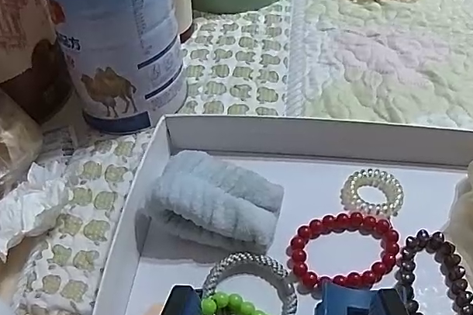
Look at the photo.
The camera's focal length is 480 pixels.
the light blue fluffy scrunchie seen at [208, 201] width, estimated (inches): 2.1
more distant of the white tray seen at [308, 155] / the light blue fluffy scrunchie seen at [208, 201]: white tray
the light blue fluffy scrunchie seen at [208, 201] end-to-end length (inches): 3.0
